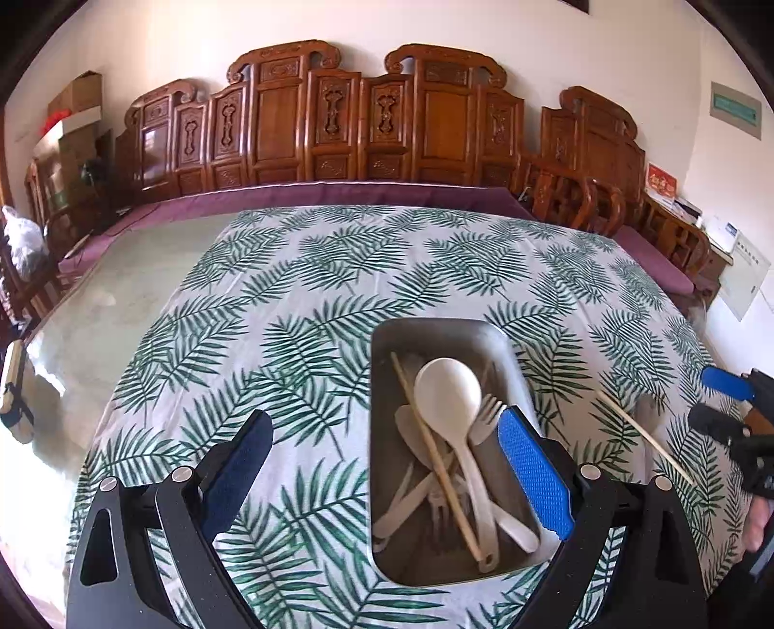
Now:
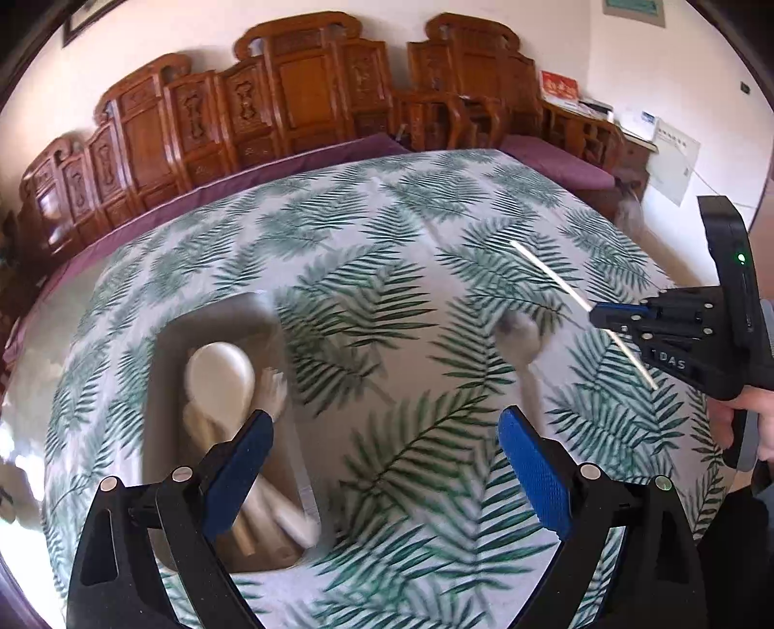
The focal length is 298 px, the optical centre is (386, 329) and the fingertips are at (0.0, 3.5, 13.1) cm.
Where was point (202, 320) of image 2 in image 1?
[424, 330]
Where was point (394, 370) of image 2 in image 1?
[568, 419]
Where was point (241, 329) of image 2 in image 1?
[460, 350]
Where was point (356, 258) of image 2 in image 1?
[531, 315]
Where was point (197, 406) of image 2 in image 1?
[417, 411]
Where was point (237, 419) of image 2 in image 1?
[459, 433]
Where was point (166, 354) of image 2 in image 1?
[382, 351]
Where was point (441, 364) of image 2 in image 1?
[597, 421]
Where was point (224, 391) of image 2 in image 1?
[450, 404]
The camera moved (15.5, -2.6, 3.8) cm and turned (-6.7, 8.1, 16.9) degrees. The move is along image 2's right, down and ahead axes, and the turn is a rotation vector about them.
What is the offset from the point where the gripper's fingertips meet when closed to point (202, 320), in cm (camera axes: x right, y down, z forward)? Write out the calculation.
In image 1: (424, 330)
Lens distortion: too large to triangulate
Depth ≈ 23.0 cm
Right of the camera ≈ -16.5 cm
Down from the camera ≈ -0.8 cm
From the fingertips = (right, down, depth) - fingertips = (-16.5, -0.8, 23.0) - (0.0, 3.5, 13.1) = (-16.5, -4.3, 9.9) cm
Is that point where the fingertips would close? no
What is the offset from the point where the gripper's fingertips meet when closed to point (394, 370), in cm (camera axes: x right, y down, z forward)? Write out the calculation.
In image 1: (568, 419)
Lens distortion: too large to triangulate
Depth ≈ 24.2 cm
Right of the camera = (x - centre x) · depth / focal length = (394 - 386) · 24.2 / 298 = 0.6 cm
Down from the camera = (y - centre y) · depth / focal length = (370 - 329) · 24.2 / 298 = 3.3 cm
From the fingertips = (right, down, depth) - fingertips = (0.6, 3.3, 24.2) - (0.0, 3.5, 13.1) = (0.6, -0.2, 11.1) cm
Is that point where the fingertips would close? no
